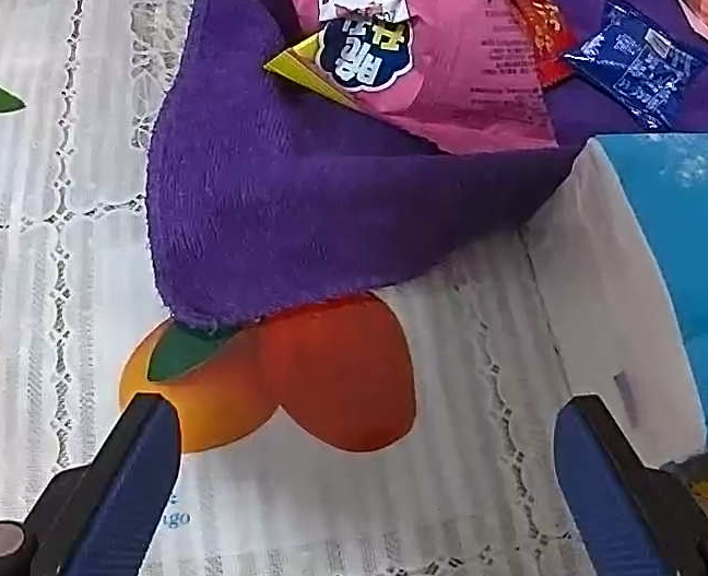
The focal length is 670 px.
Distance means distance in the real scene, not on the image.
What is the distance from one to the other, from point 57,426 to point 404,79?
0.472 ft

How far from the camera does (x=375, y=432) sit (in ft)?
0.597

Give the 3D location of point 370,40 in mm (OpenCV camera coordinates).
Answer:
(5, -74, 191)

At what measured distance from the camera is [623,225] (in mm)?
159

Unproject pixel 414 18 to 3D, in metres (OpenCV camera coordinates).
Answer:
(0.017, -0.075, 0.176)

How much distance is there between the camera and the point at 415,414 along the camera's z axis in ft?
0.610

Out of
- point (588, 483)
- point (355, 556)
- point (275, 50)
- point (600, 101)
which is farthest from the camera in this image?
point (600, 101)

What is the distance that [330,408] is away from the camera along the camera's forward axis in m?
0.183

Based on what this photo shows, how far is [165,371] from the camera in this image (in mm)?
182

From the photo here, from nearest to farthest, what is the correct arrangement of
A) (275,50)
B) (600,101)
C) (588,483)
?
1. (588,483)
2. (275,50)
3. (600,101)

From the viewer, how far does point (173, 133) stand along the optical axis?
6.96 inches

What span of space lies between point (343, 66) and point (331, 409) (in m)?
0.101

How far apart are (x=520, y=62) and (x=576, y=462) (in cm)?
13.5

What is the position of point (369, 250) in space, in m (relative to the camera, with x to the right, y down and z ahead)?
(0.004, -0.010, 0.187)

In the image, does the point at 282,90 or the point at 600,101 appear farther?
the point at 600,101

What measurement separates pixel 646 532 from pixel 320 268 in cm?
12.5

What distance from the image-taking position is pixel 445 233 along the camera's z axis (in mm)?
193

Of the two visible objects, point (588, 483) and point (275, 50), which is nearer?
point (588, 483)

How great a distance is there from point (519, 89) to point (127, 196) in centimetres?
12.9

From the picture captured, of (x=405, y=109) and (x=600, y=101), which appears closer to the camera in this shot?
(x=405, y=109)

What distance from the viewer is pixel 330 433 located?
7.10 inches

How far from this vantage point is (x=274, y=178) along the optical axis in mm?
171

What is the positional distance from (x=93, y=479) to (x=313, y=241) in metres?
0.103
